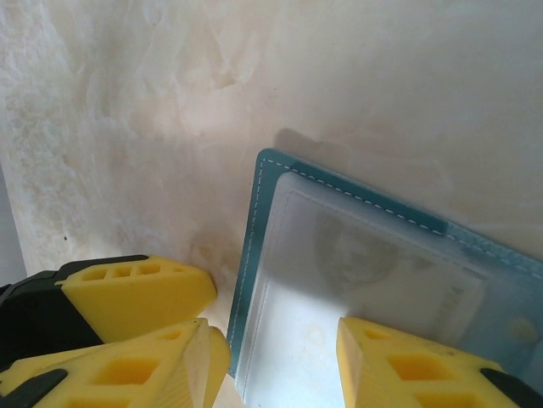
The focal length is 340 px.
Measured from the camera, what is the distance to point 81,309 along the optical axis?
0.142 meters

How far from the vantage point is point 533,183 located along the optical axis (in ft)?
0.222

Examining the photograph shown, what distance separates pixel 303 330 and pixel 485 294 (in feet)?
0.190

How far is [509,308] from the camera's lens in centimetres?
7.5

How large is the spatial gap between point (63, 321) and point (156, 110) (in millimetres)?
103

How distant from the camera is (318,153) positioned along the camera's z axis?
102 millimetres

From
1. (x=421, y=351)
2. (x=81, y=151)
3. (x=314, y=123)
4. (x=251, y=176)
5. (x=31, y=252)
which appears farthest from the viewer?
(x=31, y=252)

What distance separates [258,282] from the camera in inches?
4.93

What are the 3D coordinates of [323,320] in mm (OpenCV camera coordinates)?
(17, 36, 108)

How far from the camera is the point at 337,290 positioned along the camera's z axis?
0.102m

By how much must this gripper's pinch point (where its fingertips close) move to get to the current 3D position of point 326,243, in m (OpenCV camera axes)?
(0.016, -0.024, 0.008)

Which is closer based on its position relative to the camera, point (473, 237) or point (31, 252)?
point (473, 237)

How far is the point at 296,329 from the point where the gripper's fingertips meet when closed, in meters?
0.025

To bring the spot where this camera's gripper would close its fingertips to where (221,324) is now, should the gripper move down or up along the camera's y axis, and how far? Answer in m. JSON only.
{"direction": "down", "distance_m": 0.021}

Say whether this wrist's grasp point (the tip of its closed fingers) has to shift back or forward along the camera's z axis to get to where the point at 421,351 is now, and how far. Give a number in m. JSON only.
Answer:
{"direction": "back", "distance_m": 0.023}

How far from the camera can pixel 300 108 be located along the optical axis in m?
0.103

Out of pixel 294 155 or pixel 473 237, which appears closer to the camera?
pixel 473 237

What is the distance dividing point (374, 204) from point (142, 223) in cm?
14.7

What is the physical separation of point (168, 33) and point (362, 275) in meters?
0.124

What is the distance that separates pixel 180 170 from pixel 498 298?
5.10 inches

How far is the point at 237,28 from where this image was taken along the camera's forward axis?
11.3cm

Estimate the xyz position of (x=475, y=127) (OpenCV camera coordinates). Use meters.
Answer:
(0.045, -0.018, 0.072)

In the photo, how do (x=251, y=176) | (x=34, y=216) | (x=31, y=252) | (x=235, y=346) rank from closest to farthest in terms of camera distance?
(x=251, y=176), (x=235, y=346), (x=34, y=216), (x=31, y=252)

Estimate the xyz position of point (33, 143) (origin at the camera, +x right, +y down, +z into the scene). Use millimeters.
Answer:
(-230, -62, 320)

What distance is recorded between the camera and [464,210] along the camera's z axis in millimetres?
77

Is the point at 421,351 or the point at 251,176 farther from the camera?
the point at 251,176
